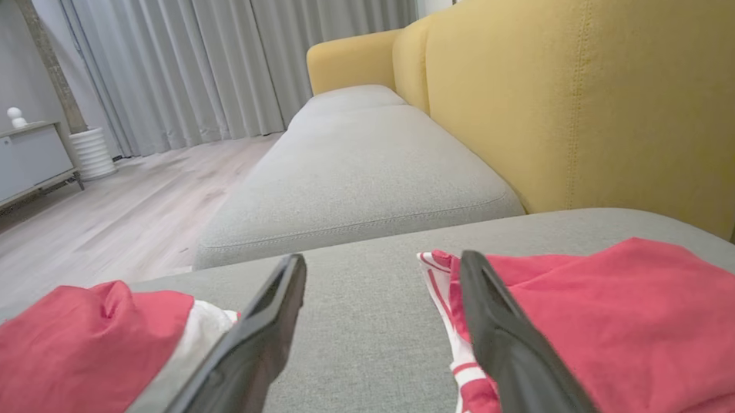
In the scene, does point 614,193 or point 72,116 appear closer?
point 614,193

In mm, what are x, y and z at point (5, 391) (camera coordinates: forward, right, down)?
(168, -170, 86)

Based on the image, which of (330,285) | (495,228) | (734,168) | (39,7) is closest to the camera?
(330,285)

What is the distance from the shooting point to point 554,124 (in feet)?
1.777

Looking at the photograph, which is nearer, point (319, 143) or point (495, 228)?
point (495, 228)

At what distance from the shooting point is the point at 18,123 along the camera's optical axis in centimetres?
251.4

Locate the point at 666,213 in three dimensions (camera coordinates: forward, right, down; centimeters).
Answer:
(53.9, 43.9, 0.9)

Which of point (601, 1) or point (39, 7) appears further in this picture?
point (39, 7)

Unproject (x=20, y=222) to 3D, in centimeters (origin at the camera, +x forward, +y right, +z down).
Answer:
(222.8, -205.6, 9.2)

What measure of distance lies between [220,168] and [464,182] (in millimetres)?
2302

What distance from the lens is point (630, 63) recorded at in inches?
18.51

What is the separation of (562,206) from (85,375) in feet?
1.928

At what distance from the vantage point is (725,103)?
1.589 feet

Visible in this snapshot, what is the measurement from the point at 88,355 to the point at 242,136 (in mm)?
3744

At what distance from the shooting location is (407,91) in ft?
6.329

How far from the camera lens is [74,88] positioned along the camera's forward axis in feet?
10.662

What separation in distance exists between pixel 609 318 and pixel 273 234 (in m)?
0.480

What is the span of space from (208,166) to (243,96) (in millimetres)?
1102

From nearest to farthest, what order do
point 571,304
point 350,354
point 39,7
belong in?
point 571,304 → point 350,354 → point 39,7

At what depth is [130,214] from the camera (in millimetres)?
1993

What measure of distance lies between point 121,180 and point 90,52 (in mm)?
1452

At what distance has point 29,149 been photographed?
2.324 meters

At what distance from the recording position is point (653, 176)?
1.705 ft
